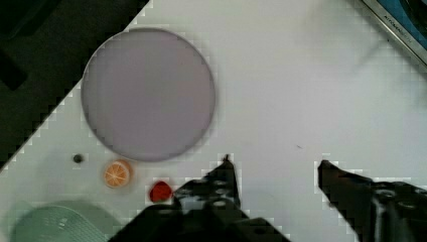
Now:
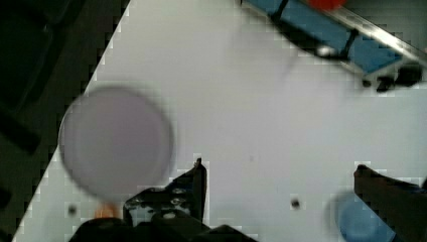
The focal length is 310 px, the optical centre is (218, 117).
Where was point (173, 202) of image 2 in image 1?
on the gripper
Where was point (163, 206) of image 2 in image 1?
on the gripper
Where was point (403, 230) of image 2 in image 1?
on the gripper
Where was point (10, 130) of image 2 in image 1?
out of view
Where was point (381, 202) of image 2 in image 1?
on the gripper
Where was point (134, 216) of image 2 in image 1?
on the gripper
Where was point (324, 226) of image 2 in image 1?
out of view
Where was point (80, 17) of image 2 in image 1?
out of view
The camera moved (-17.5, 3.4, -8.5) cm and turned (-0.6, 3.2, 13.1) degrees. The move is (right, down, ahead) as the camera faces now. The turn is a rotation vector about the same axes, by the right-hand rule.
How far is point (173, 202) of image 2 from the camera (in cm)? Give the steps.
Same point in image 1: it moves with the camera, so can't triangulate
Estimated depth ≈ 11.3 cm
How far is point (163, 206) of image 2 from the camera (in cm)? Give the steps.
Same point in image 1: it moves with the camera, so can't triangulate
Estimated depth ≈ 10.8 cm
